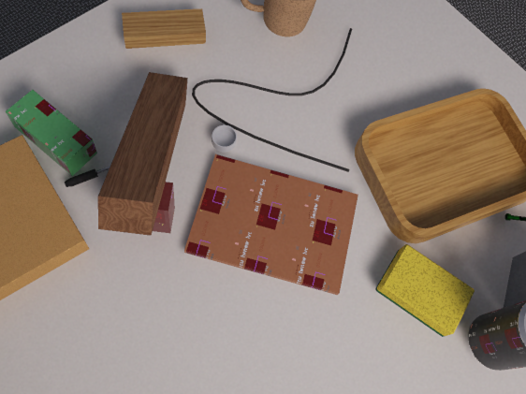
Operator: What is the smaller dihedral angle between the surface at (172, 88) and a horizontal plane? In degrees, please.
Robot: 30 deg
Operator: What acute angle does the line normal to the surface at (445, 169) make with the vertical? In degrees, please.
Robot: 0 deg
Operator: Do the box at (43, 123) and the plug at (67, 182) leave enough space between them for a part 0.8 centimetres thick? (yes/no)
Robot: no
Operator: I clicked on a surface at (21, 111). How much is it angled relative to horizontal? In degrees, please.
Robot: 0 deg
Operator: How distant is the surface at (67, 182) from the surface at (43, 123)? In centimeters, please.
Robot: 7.7 centimetres
